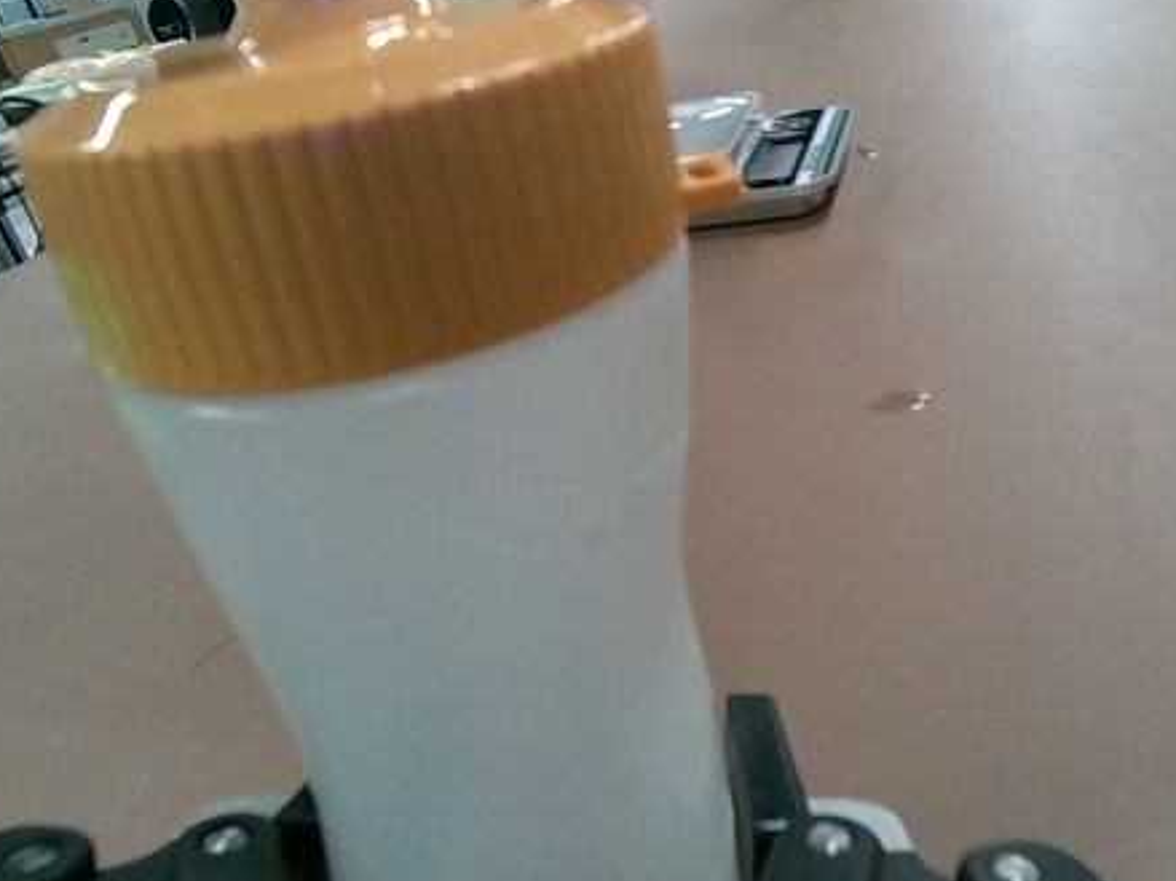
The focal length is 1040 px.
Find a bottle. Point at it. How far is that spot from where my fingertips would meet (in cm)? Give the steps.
Where the fingertips would meet: pixel (583, 748), depth ≈ 16.4 cm
Bottle: pixel (368, 253), depth ≈ 6.7 cm
Ahead = object depth - fingertip depth = 6.7 - 16.4 = -9.7 cm
Right of the fingertips ≈ -0.7 cm
Down from the fingertips ≈ -6.7 cm
Distance = √(ahead² + right² + down²) = √((-9.7)² + (-0.7)² + (-6.7)²) = 11.8 cm
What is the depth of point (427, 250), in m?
0.068
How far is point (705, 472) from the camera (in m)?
0.337
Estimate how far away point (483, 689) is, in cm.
8.5
